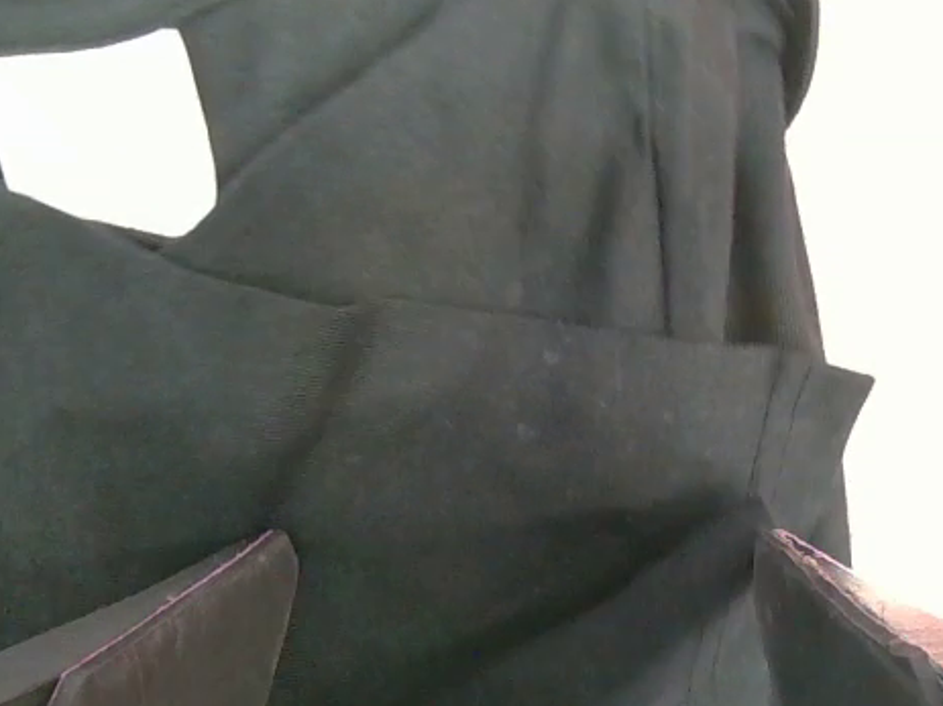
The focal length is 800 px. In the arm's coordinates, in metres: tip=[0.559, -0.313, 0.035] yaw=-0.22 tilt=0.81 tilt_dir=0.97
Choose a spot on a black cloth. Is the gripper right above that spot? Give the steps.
Black cloth: pixel (479, 340)
Where the gripper would land: (512, 539)
Gap right in the image ≈ -0.006 m
Gap up in the image ≈ 0.038 m
Image right, in the arm's axes = (cos(yaw), sin(yaw)) = (cos(-0.22), sin(-0.22)) = (0.976, -0.218)
Image up, in the arm's axes = (-sin(yaw), cos(yaw)) = (0.218, 0.976)
Move = gap right · image right + gap up · image up = -0.006 · (0.976, -0.218) + 0.038 · (0.218, 0.976) = (0.002, 0.038) m
Target = tip + move = (0.559, -0.313) + (0.002, 0.038) = (0.561, -0.275) m
Length of the move = √(0.002² + 0.038²) = 0.038 m
Lined up (within 0.02 m)? 0.038 ≥ 0.02, so no
